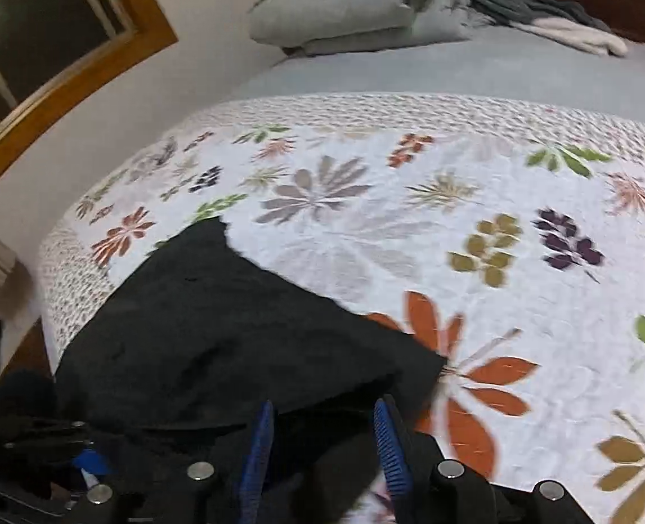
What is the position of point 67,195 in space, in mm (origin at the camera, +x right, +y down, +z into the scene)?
(-1170, -361, 1268)

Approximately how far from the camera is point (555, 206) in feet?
0.956

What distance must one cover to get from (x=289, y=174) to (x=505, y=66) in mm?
587

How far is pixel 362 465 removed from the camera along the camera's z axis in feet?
0.586

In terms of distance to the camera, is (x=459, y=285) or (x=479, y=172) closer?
(x=459, y=285)

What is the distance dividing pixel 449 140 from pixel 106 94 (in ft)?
5.218

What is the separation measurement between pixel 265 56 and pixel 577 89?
5.975 feet

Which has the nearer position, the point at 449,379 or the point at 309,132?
the point at 449,379

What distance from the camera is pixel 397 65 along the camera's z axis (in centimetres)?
81.8

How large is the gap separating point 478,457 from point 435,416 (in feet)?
0.132

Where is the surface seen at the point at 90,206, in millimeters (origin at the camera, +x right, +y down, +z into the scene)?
(-638, -179, 799)

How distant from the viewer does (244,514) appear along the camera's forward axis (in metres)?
0.063

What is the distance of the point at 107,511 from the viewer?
5.0cm

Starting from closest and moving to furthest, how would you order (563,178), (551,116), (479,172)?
(563,178) < (479,172) < (551,116)

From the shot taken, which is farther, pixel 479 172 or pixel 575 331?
pixel 479 172

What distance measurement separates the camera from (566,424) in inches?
6.07

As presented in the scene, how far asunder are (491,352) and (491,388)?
2.8 cm

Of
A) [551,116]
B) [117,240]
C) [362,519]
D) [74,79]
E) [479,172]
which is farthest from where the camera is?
[74,79]

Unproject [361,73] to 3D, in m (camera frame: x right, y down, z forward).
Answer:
(0.103, -0.521, 0.842)

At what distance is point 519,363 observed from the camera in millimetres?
198

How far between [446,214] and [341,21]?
97.3cm

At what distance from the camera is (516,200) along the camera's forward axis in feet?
1.047

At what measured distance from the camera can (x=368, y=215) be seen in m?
0.391
